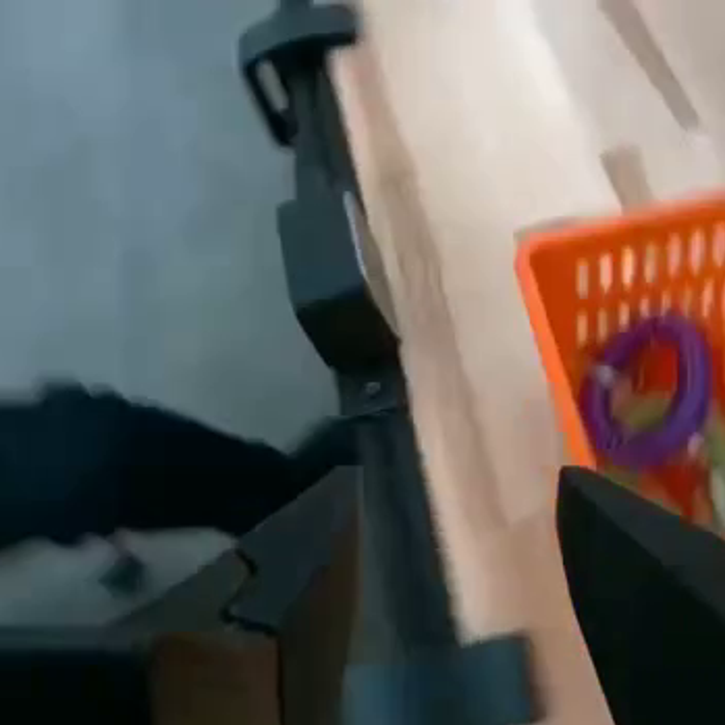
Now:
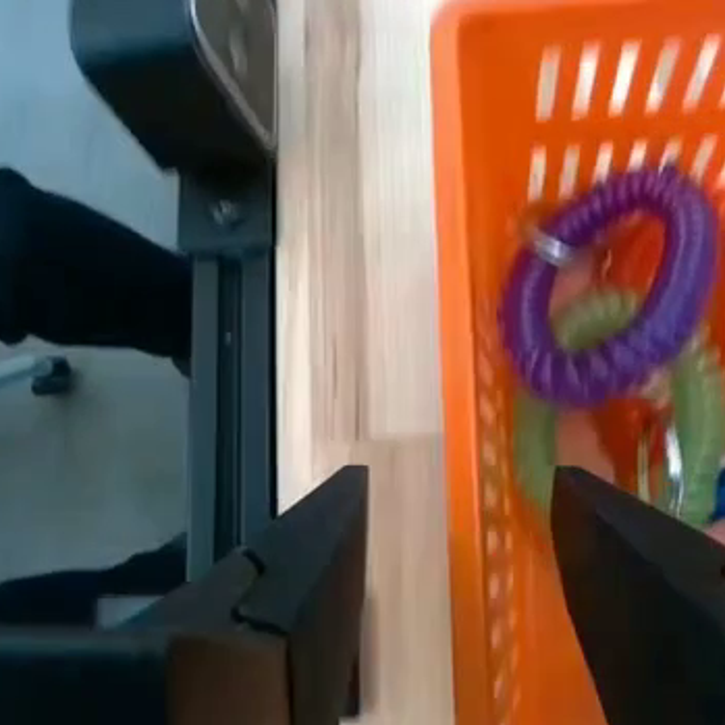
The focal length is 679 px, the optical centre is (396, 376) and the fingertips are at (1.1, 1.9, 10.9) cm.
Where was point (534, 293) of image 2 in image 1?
[601, 405]
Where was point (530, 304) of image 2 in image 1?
[601, 412]
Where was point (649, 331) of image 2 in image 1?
[681, 417]
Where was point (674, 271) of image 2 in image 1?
[688, 376]
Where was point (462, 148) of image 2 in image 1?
[549, 328]
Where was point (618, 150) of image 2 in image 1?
[631, 307]
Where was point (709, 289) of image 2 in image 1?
[713, 384]
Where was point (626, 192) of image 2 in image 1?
[644, 332]
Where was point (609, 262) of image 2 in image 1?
[642, 378]
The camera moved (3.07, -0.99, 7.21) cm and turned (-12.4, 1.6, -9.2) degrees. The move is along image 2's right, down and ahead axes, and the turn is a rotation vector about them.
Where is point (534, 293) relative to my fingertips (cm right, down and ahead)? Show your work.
Match in image 1: (601, 405)
Lens distortion: small
Without the rotation = (601, 405) rotated by (12.4, -1.6, 9.2) degrees = (587, 289)
Parallax in x = 587 − 534 = 53 px
Pixels from centre = 587 − 396 = 191 px
Depth = (focal length × move right − pixels from centre × move ahead) / parallax = (679 × 3.07 − 191 × 7.21) / 53 = (2084.53 − 1377.11) / 53 = 707.42 / 53 = 13.3 cm
Right of the camera = (x − centre x) × depth / focal length = (534 − 396) × 13.3 / 679 = 2.7 cm
Down from the camera = (y − centre y) × depth / focal length = (293 − 376) × 13.3 / 679 = -1.6 cm
Offset = (right, down, depth) − fingertips = (2.7, -1.6, 13.3) − (1.1, 1.9, 10.9) = (1.6, -3.5, 2.4) cm
Between the fingers? no
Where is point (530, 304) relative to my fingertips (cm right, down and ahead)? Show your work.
Match in image 1: (601, 412)
Lens distortion: small
Without the rotation = (601, 412) rotated by (12.4, -1.6, 9.2) degrees = (585, 296)
Parallax in x = 585 − 530 = 55 px
Pixels from centre = 585 − 396 = 189 px
Depth = (focal length × move right − pixels from centre × move ahead) / parallax = (679 × 3.07 − 189 × 7.21) / 55 = (2084.53 − 1362.69) / 55 = 721.84 / 55 = 13.1 cm
Right of the camera = (x − centre x) × depth / focal length = (530 − 396) × 13.1 / 679 = 2.6 cm
Down from the camera = (y − centre y) × depth / focal length = (304 − 376) × 13.1 / 679 = -1.4 cm
Offset = (right, down, depth) − fingertips = (2.6, -1.4, 13.1) − (1.1, 1.9, 10.9) = (1.5, -3.3, 2.2) cm
Between the fingers? no
